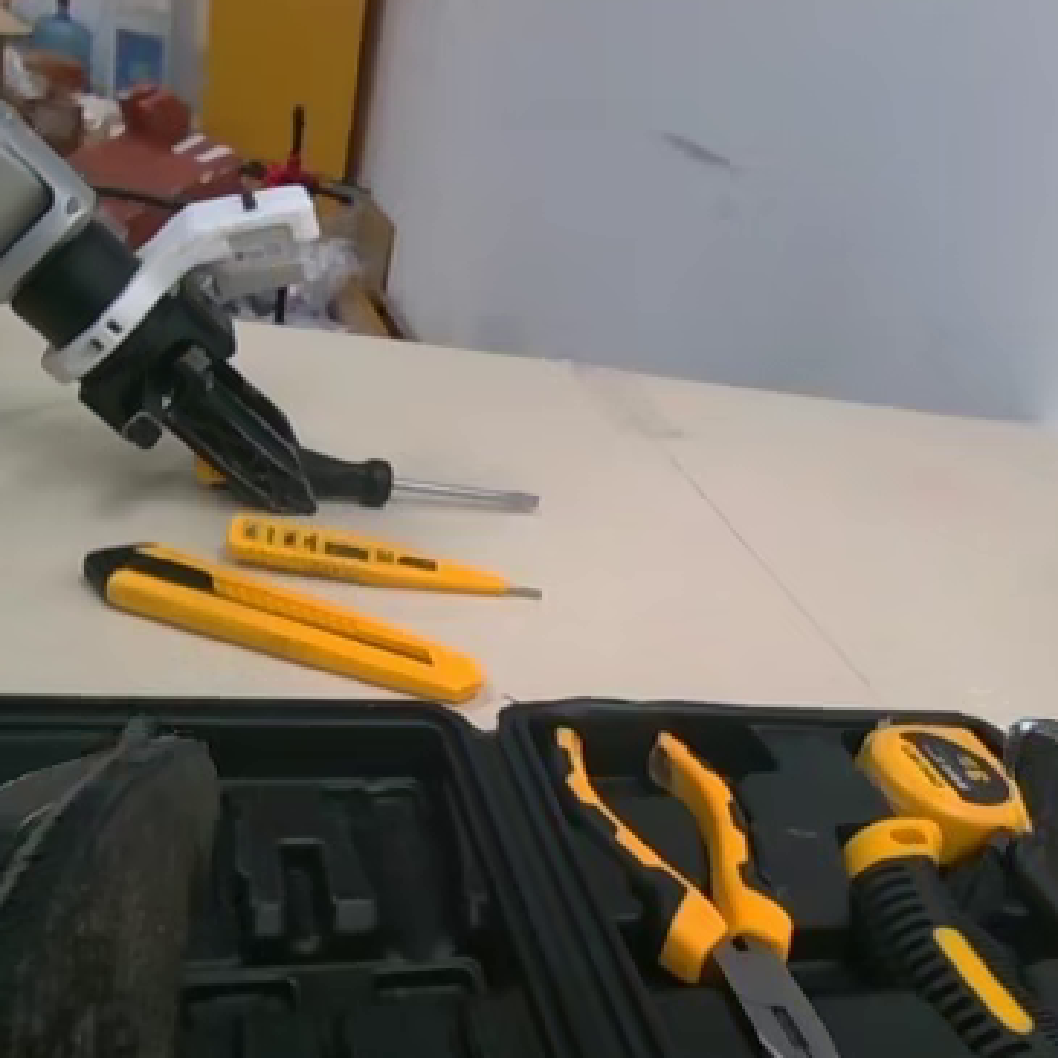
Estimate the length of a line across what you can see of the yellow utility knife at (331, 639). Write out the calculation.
Physical span ~ 14.5 cm
Opposite edges: (85, 557), (478, 689)
Span in pixels = sqrt((478 - 85)**2 + (689 - 557)**2) = 415 px
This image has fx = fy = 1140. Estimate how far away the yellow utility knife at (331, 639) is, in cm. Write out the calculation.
Depth = focal length * physical span / span in pixels = 1140 * 14.5 / 415 = 39.8 cm
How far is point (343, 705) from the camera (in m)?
0.321
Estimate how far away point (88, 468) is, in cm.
47.6
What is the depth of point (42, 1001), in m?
0.064
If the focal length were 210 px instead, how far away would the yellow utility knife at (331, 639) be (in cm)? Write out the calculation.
Depth = focal length * physical span / span in pixels = 210 * 14.5 / 415 = 7.3 cm
